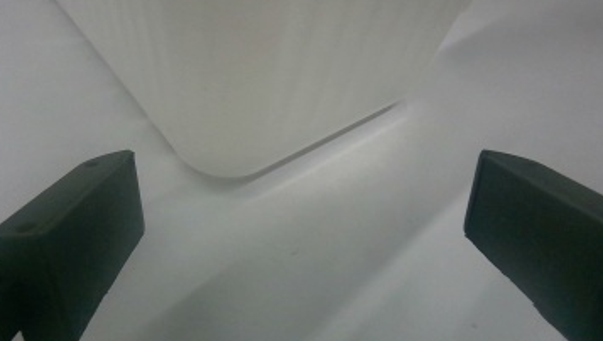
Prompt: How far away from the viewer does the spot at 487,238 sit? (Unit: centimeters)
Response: Approx. 9.0 cm

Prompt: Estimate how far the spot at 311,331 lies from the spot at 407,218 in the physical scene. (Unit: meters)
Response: Approx. 0.065 m

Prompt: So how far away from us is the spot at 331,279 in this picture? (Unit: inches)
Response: Approx. 5.1 in

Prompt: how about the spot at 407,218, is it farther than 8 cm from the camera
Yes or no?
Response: Yes

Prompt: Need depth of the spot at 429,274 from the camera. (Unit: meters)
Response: Approx. 0.140 m

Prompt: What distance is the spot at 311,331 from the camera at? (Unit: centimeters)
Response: Approx. 11.7 cm

